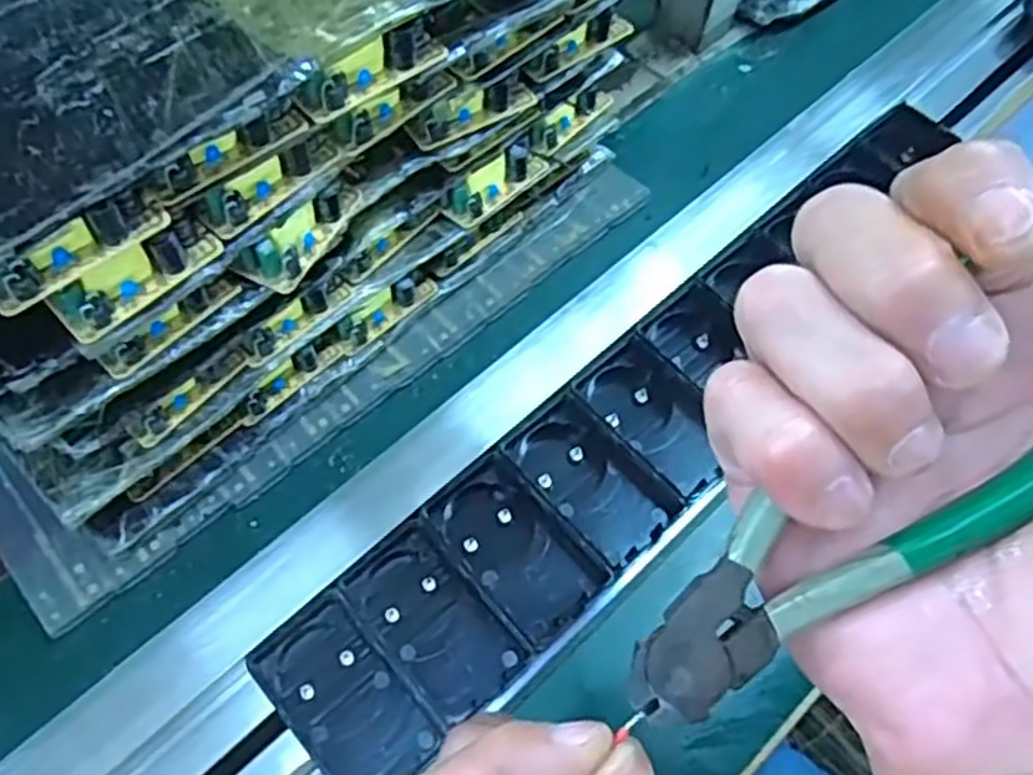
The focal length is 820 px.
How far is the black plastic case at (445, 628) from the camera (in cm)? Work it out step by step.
Opposite edges: (375, 554), (494, 699)
Actual span ≈ 7.3 cm
Apparent span = √((494 − 375)² + (699 − 554)²) = 188 px
Depth = focal length × actual span / apparent span = 820 × 7.3 / 188 = 31.8 cm
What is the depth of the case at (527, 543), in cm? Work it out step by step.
Opposite edges: (453, 489), (576, 618)
Actual span ≈ 7.2 cm
Apparent span = √((576 − 453)² + (618 − 489)²) = 178 px
Depth = focal length × actual span / apparent span = 820 × 7.2 / 178 = 33.2 cm
